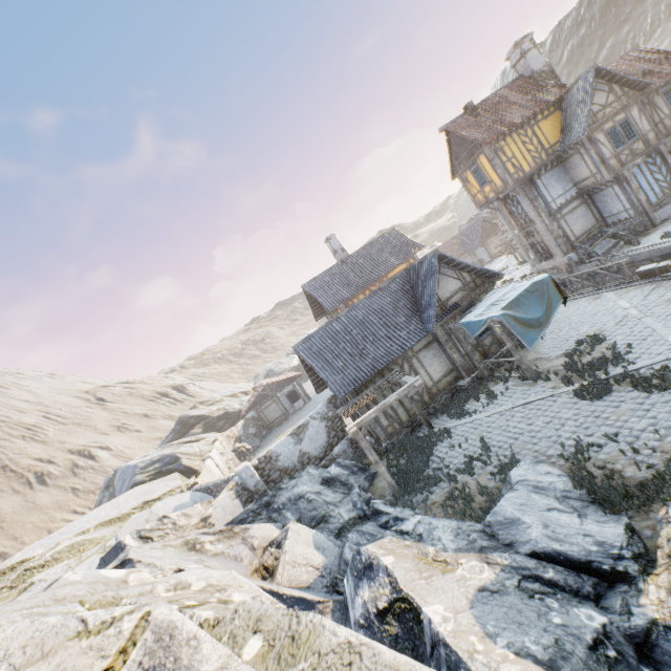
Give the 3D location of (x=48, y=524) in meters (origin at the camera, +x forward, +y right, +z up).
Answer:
(41.50, -35.47, -23.41)

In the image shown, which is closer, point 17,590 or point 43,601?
point 43,601

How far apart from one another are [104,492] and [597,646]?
134ft

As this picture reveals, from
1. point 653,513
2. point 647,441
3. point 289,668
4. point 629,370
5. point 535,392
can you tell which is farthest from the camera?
point 535,392

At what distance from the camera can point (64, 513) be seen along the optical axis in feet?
142

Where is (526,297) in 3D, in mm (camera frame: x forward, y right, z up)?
(13398, 7641, 1528)

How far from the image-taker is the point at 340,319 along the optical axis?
17453 millimetres

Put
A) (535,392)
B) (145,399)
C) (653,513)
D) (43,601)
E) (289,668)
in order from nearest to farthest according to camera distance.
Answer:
(289,668) < (43,601) < (653,513) < (535,392) < (145,399)

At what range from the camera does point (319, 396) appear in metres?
37.1

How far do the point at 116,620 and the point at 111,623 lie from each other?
0.05 m

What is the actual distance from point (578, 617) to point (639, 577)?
4.48 ft

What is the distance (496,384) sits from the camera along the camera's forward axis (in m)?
14.9

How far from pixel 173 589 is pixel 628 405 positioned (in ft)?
38.2

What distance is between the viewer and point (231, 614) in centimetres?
472

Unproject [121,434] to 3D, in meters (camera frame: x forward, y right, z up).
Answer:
(59.91, -38.28, -17.69)

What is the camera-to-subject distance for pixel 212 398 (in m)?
50.4

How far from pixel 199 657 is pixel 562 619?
506cm

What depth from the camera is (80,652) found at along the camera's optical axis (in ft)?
10.8

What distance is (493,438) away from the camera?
11547 millimetres

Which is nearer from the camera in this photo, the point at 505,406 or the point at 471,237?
the point at 505,406

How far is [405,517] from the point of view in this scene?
10094 millimetres

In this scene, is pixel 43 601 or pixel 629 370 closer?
pixel 43 601

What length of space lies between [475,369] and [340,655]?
14140 millimetres
